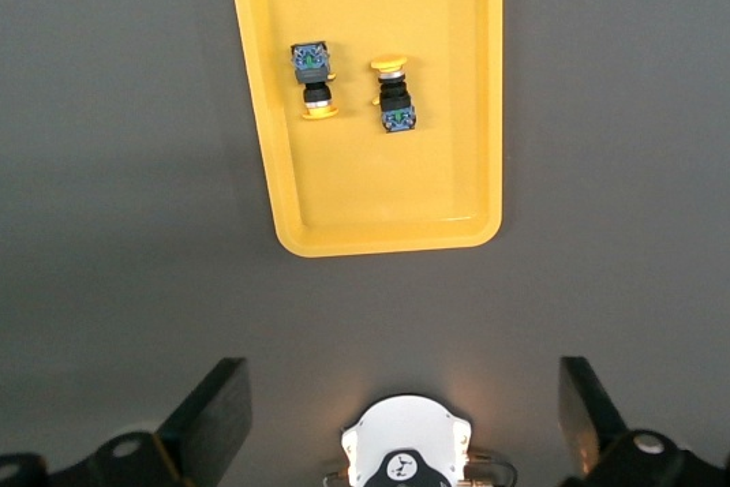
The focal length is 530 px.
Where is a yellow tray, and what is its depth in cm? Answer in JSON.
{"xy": [385, 240], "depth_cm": 63.7}
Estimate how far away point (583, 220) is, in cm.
66.2
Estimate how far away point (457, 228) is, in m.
0.641
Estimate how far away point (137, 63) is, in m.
0.564
